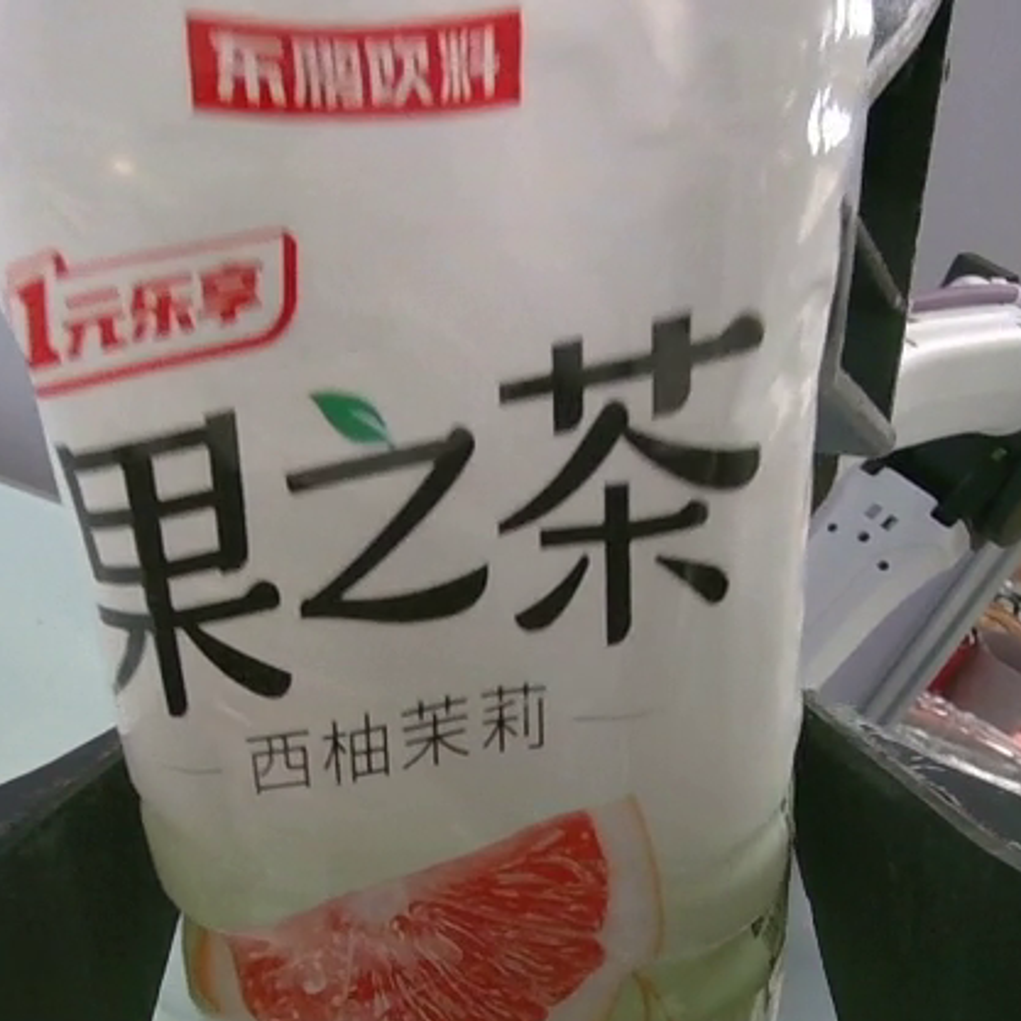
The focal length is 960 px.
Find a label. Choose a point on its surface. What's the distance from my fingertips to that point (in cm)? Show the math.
Where the fingertips would meet: pixel (490, 709), depth ≈ 14.9 cm
Label: pixel (459, 62), depth ≈ 7.1 cm
Ahead = object depth - fingertip depth = 7.1 - 14.9 = -7.8 cm
Right of the fingertips ≈ -0.1 cm
Down from the fingertips ≈ -5.8 cm
Distance = sqrt(ahead^2 + right^2 + down^2) = sqrt((-7.8)^2 + (-0.1)^2 + (-5.8)^2) = 9.7 cm
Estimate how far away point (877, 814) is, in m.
0.108
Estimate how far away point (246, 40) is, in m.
0.069
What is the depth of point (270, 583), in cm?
8.4
